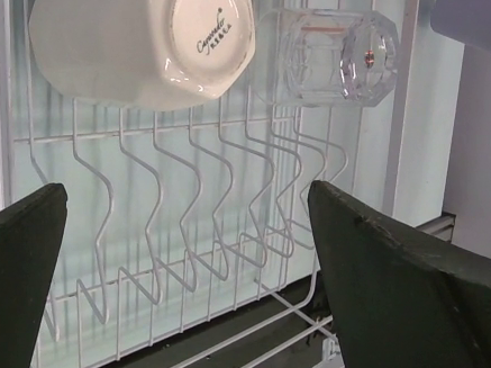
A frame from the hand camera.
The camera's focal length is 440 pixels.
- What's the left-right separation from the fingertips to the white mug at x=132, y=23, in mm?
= left 22
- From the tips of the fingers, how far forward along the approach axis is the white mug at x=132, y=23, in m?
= 0.07
